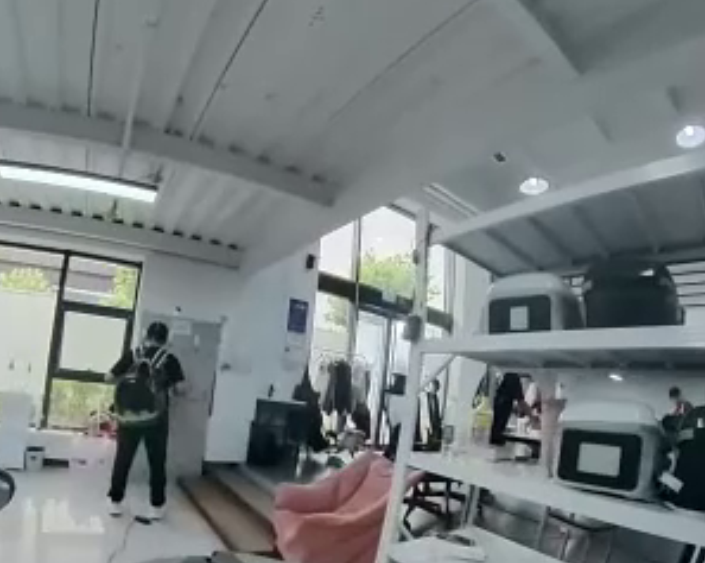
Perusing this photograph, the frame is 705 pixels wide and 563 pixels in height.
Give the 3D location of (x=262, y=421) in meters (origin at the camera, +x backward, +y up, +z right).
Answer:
(-3.864, -1.604, -0.983)

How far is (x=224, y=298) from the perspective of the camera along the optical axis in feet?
13.799

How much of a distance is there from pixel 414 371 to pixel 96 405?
368.3 centimetres

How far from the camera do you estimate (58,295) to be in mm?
3158

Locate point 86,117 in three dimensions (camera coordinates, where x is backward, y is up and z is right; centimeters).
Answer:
(-195.7, 121.4, -162.8)

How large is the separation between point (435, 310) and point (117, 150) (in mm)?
5875

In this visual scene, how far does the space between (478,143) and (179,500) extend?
3579mm

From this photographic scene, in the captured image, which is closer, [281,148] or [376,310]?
[281,148]

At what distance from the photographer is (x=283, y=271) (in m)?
4.856

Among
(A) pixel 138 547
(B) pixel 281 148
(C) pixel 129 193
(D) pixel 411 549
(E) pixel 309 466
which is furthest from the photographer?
(E) pixel 309 466

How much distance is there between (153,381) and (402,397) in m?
2.075

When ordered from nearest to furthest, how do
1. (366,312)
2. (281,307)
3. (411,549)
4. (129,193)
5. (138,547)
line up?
(411,549) < (138,547) < (129,193) < (281,307) < (366,312)

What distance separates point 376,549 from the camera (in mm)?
1628

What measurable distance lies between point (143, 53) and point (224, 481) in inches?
135.76

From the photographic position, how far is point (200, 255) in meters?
4.058

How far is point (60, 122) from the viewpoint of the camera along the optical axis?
72.26 inches

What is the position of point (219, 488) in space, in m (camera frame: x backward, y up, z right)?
(-2.874, -1.953, -1.172)

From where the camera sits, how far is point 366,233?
248.11 inches

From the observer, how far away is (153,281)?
3.705 metres

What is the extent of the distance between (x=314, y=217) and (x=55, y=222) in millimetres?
2749

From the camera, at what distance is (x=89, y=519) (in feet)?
5.685

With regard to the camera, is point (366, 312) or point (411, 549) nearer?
point (411, 549)

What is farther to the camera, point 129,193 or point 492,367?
point 129,193
